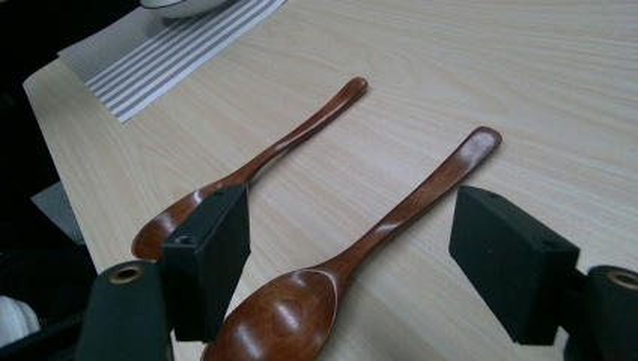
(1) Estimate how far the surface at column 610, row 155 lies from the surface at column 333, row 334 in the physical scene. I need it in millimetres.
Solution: around 155 millimetres
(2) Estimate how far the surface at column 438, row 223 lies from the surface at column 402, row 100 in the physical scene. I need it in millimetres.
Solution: around 95 millimetres
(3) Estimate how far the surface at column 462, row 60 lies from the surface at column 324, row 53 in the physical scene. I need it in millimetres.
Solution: around 113 millimetres
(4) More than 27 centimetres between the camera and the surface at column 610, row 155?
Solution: no
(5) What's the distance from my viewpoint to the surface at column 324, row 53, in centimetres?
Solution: around 28.0 centimetres
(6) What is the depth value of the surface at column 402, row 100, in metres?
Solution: around 0.219 metres
